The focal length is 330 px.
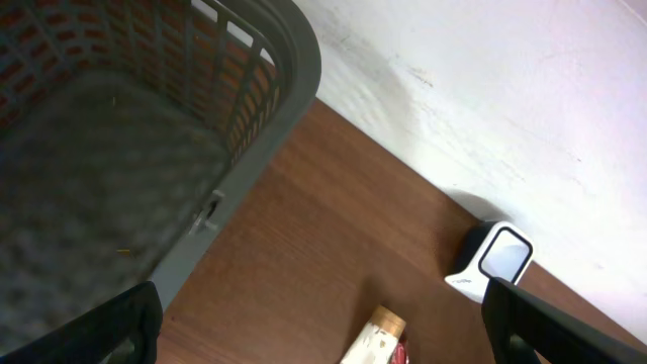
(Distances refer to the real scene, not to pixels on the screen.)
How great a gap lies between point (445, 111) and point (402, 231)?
0.212 meters

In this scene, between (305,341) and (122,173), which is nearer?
(122,173)

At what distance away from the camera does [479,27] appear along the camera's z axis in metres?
0.340

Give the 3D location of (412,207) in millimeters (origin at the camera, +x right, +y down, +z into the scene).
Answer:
(157, 42, 580)

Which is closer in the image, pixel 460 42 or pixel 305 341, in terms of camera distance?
pixel 460 42

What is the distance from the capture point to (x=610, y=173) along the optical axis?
401mm

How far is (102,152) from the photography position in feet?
1.332

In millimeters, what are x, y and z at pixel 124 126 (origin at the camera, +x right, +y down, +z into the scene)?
(-258, -74, 421)

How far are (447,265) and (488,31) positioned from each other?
385mm

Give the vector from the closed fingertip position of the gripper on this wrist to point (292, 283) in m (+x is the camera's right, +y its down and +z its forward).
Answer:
(-0.045, 0.112, 0.384)

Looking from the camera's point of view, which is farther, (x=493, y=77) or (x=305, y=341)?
(x=305, y=341)

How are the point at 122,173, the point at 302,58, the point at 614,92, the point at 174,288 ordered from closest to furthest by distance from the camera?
the point at 174,288 → the point at 302,58 → the point at 614,92 → the point at 122,173

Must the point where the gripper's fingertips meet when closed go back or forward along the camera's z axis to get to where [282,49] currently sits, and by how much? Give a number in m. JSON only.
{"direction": "forward", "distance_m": 0.162}

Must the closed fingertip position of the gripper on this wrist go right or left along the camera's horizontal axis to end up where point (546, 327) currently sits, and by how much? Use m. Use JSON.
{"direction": "right", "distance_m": 0.050}

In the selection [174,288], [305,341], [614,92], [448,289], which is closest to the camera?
[174,288]

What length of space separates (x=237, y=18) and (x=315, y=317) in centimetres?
39.6

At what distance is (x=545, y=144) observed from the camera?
16.33 inches

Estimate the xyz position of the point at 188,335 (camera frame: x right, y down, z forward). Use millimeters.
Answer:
(-175, 194, 419)

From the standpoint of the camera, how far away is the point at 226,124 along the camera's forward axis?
0.423m

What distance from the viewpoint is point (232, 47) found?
313 mm

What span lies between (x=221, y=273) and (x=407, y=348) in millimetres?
309

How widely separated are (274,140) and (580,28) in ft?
0.974

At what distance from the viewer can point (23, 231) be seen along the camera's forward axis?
1.185ft

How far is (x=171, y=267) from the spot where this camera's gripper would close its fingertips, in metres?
0.129

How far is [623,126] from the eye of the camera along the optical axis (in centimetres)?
34.7

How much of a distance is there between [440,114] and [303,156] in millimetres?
217

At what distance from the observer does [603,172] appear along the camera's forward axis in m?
0.405
